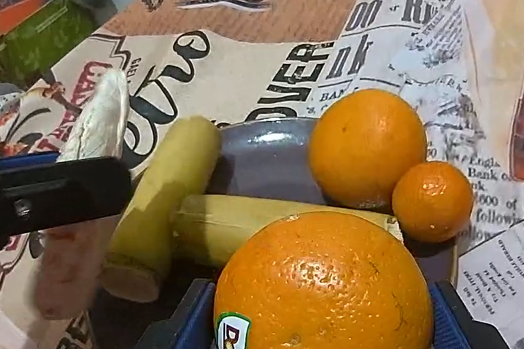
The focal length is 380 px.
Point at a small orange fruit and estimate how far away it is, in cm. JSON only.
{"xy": [369, 138], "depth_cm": 17.5}
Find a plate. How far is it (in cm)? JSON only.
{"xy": [263, 154], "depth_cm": 23.6}
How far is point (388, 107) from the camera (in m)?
0.180
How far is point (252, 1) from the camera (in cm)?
40.4
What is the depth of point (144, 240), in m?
0.166
